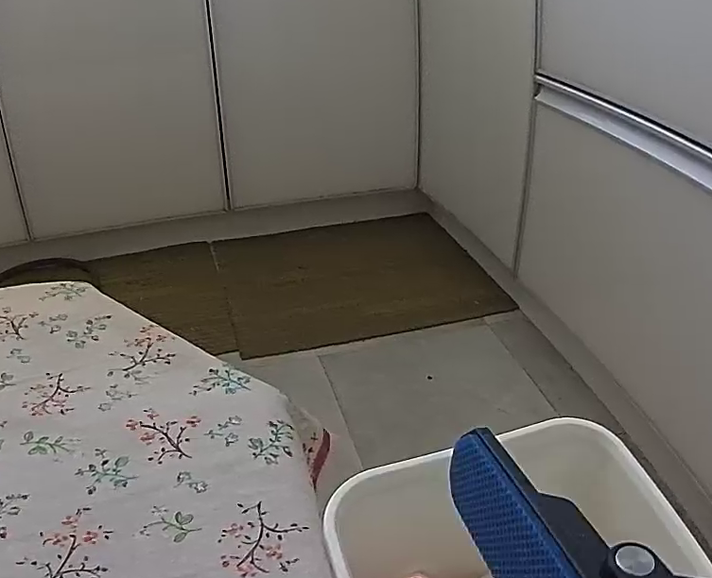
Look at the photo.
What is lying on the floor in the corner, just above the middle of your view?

A brown mat

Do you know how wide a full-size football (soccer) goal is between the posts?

A full-size football goal is 7.32 metres wide between the posts.

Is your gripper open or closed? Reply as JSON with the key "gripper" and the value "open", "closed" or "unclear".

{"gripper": "unclear"}

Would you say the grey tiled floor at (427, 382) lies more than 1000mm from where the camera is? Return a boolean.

False

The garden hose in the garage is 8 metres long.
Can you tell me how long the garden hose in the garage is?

8 metres

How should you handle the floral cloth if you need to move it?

Pinch an edge and lift gently

